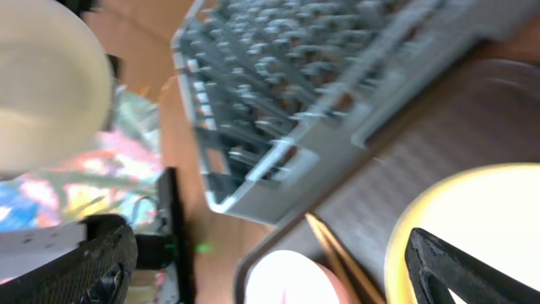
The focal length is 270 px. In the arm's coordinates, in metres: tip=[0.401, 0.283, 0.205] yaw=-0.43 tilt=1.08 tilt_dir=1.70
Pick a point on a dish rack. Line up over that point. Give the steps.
Dish rack: at (302, 70)
Going straight down, the gripper lands at: (439, 264)
Error right in the picture ≈ -0.121 m
Error up in the picture ≈ 0.266 m
Picture right, in the arm's axes = (cos(yaw), sin(yaw)) = (cos(-0.43), sin(-0.43)) = (0.909, -0.417)
Picture up, in the arm's axes = (-sin(yaw), cos(yaw)) = (0.417, 0.909)
Move = error right × picture right + error up × picture up = -0.121 × (0.909, -0.417) + 0.266 × (0.417, 0.909) = (0.001, 0.292) m
Target = tip + move = (0.401, 0.283) + (0.001, 0.292) = (0.402, 0.575) m
Distance to move = √(0.001² + 0.292²) = 0.292 m
Lined up to begin with (within 0.02 m)? 0.292 ≥ 0.02, so no
